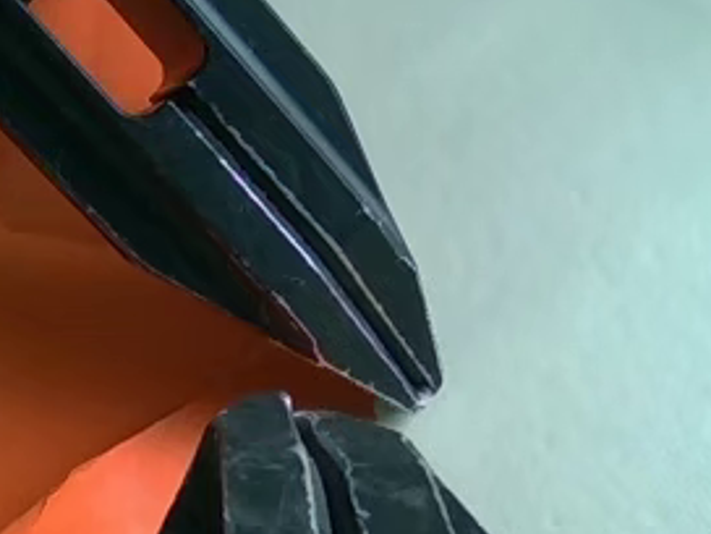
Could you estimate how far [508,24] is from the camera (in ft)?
0.560

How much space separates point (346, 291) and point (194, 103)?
2.9 centimetres

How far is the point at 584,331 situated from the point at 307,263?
4.3 cm

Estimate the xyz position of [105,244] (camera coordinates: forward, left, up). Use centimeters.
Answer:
(14.8, 3.7, 0.3)

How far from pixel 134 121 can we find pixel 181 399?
1.64 inches

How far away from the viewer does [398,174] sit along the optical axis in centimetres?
15.4

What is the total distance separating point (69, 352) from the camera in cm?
13.9

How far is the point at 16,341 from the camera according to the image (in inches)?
5.49

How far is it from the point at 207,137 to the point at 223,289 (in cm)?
1.9

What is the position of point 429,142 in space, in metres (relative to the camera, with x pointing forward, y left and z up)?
(0.157, -0.011, 0.018)

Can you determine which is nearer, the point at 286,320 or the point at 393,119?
the point at 286,320

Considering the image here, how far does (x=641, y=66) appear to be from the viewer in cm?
16.8

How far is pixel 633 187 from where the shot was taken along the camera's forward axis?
15.5cm

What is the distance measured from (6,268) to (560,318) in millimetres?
79

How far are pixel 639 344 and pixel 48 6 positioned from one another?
0.088 metres

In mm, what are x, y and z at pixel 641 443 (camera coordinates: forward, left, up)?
(135, -36, -23)

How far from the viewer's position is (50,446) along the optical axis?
13.2 cm

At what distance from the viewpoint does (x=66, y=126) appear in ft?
0.378

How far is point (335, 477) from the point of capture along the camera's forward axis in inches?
3.09
